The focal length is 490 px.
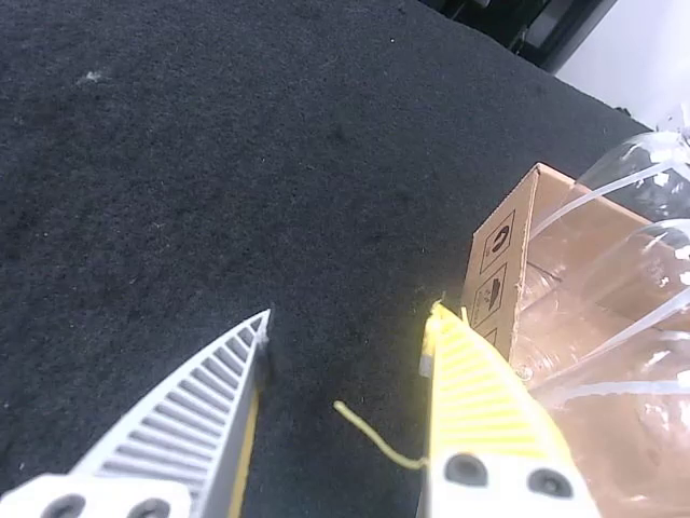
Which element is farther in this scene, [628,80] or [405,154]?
[628,80]

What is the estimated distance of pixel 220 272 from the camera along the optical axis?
0.635 feet

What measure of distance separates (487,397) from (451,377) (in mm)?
10

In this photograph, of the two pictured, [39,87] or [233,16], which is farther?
[233,16]

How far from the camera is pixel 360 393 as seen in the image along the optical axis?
183 mm

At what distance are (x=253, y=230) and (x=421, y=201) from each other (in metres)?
0.091

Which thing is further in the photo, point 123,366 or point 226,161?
point 226,161

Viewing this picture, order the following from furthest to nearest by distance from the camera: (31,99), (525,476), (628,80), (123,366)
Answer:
(628,80)
(31,99)
(123,366)
(525,476)

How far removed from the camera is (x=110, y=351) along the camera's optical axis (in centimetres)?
16.5

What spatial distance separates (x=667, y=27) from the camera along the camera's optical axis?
3.671ft

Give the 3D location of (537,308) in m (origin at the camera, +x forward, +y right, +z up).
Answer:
(0.232, 0.096, -0.026)

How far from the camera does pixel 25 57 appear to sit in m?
0.224

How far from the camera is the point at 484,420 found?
9.4cm

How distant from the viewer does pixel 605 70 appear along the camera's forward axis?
122.8 centimetres

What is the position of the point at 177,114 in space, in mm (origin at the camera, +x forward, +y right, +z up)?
(233, -74, 65)

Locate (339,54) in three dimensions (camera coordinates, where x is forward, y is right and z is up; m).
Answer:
(0.302, 0.004, 0.121)

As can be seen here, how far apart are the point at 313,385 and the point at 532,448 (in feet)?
0.339

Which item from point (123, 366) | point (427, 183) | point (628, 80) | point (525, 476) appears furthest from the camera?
point (628, 80)

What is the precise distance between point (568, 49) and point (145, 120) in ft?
3.987

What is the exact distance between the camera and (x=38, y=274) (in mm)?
172

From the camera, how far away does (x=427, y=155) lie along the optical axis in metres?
0.274

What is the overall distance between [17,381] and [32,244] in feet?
0.166

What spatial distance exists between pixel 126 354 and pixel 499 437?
12.5 cm
